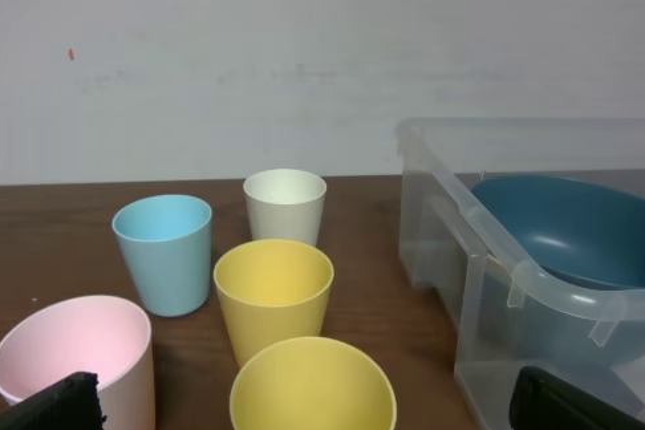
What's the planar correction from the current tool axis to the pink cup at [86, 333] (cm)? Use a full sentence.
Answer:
To line the gripper up with the pink cup at [86, 333] in its own frame, it should move 12.7 cm left and 9.3 cm down.
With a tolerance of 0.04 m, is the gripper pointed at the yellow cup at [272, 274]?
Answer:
Nope.
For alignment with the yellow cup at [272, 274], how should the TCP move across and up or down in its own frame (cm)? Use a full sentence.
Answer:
The sideways and vertical offset from the gripper's axis to the yellow cup at [272, 274] is 1.8 cm left and 9.1 cm down.
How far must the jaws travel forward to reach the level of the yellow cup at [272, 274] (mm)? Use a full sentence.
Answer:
The forward offset of the yellow cup at [272, 274] from the gripper's fingertips along the approach axis is 204 mm.
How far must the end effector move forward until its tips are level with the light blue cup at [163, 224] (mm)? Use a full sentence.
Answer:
The light blue cup at [163, 224] lies ahead of the gripper tips, along the gripper axis, by 262 mm.
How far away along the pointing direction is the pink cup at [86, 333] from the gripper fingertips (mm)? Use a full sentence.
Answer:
Projected onto the approach axis, the distance from the fingertips to the pink cup at [86, 333] comes to 136 mm.
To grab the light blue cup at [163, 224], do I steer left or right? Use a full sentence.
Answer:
With the gripper as reference, the light blue cup at [163, 224] sits to the left.
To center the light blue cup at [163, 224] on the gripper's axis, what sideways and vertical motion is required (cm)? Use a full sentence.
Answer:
In the gripper's own frame, pointing the fingers straight at the light blue cup at [163, 224] calls for a shift of 11.3 cm left and 7.7 cm down.
